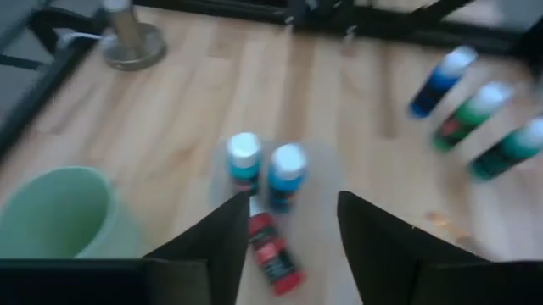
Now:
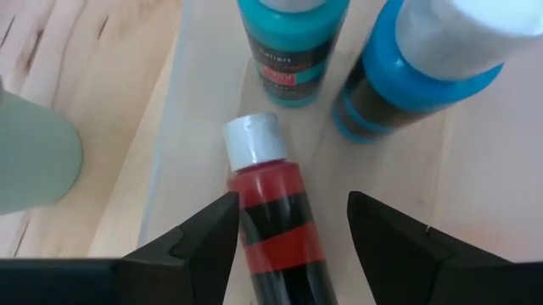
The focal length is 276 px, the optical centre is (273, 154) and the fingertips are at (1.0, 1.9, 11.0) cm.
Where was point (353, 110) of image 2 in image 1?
[273, 197]
